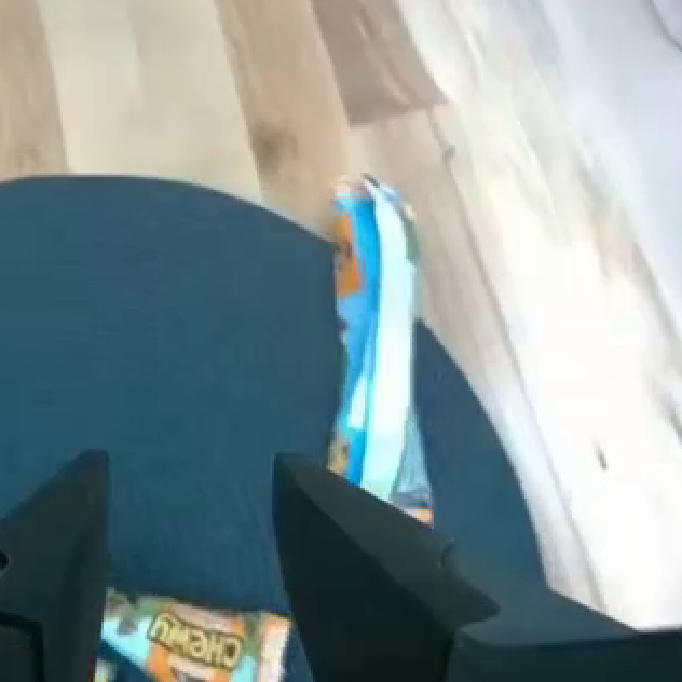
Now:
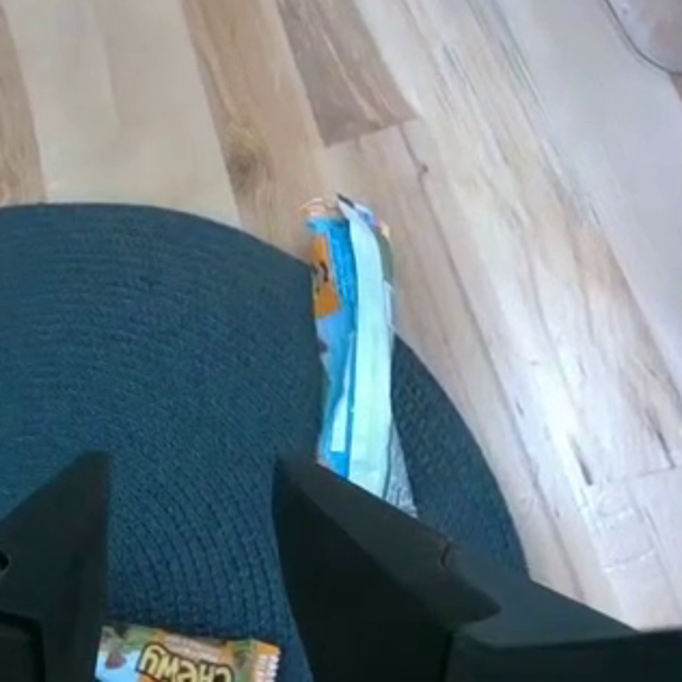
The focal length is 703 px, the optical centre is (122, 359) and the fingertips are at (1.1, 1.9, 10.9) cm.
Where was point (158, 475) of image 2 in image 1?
[172, 448]
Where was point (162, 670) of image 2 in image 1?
[174, 637]
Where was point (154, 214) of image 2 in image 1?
[176, 188]
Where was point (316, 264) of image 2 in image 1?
[339, 242]
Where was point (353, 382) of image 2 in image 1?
[372, 362]
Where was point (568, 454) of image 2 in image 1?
[584, 440]
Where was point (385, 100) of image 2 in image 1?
[414, 84]
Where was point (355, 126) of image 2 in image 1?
[383, 108]
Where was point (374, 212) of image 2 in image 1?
[399, 193]
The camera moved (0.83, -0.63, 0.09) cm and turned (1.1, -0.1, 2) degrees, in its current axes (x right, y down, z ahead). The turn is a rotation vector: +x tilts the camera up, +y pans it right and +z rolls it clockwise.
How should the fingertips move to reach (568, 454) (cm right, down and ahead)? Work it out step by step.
Same point in image 1: (584, 440)
Lens distortion: small
With the camera's turn undone = (584, 440) rotated by (-1.1, 0.1, -2) degrees = (590, 438)
Shift in x = 590 - 568 = 22 px
Pixels from centre = 590 - 122 = 468 px
Depth = (focal length × move right - pixels from centre × move ahead) / shift = (703 × 0.83 - 468 × 0.09) / 22 = (583.49 - 42.12) / 22 = 541.37 / 22 = 24.6 cm
Right of the camera ≈ 15.8 cm
Down from the camera ≈ 3.3 cm
From the fingertips = (right, down, depth) - fingertips = (15.8, 3.3, 24.6) - (1.1, 1.9, 10.9) = (14.7, 1.4, 13.7) cm
Between the fingers? no
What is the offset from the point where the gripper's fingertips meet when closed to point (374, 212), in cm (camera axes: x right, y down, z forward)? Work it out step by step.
Same point in image 1: (399, 193)
Lens distortion: small
With the camera's turn undone = (399, 193) rotated by (-1.1, 0.1, -2) degrees = (393, 198)
Shift in x = 393 - 374 = 19 px
Pixels from centre = 393 - 122 = 271 px
Depth = (focal length × move right - pixels from centre × move ahead) / shift = (703 × 0.83 - 271 × 0.09) / 19 = (583.49 - 24.39) / 19 = 559.1 / 19 = 29.4 cm
Right of the camera = (x - centre x) × depth / focal length = (374 - 122) × 29.4 / 703 = 10.5 cm
Down from the camera = (y - centre y) × depth / focal length = (212 - 359) × 29.4 / 703 = -6.1 cm
From the fingertips = (right, down, depth) - fingertips = (10.5, -6.1, 29.4) - (1.1, 1.9, 10.9) = (9.4, -8.0, 18.5) cm
Between the fingers? no
